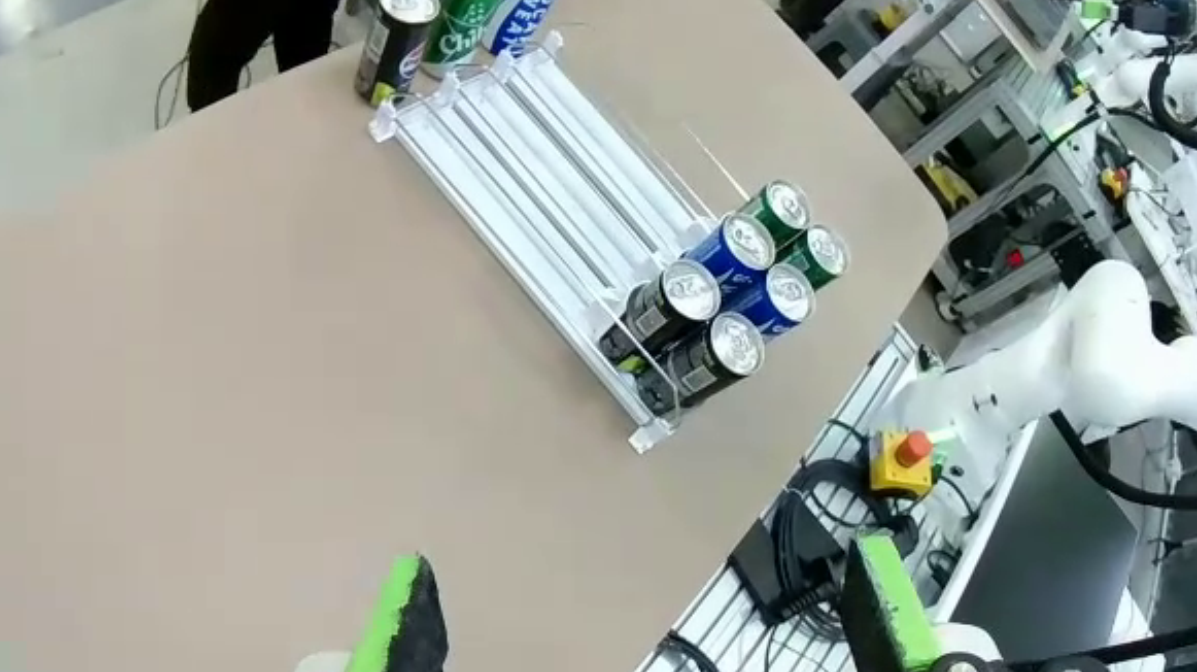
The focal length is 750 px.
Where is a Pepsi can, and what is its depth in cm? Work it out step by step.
Pixel: (736, 252)
Opposite edges: (714, 231), (759, 276)
Apparent size = √((759 − 714)² + (276 − 231)²) = 64 px
Physical size ≈ 5.2 cm
Depth = focal length × physical size / apparent size = 750 × 5.2 / 64 = 60.9 cm
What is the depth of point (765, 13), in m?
1.029
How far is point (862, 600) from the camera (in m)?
0.128
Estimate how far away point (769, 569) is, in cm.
82.0
